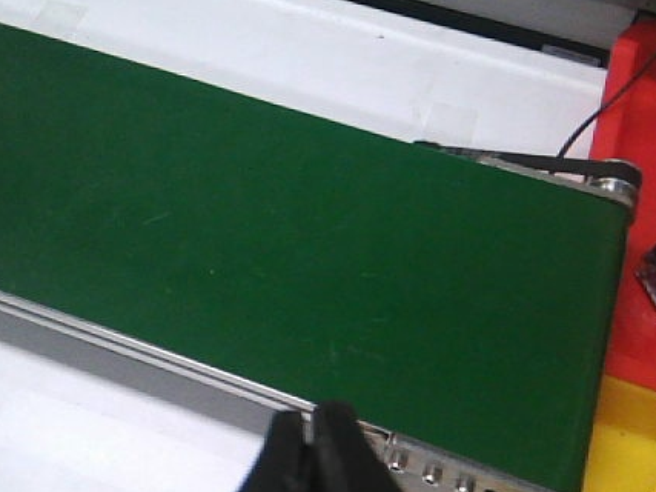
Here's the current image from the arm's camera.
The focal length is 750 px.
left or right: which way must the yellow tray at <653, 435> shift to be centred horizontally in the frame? left
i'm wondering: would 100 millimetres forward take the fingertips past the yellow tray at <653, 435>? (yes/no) no
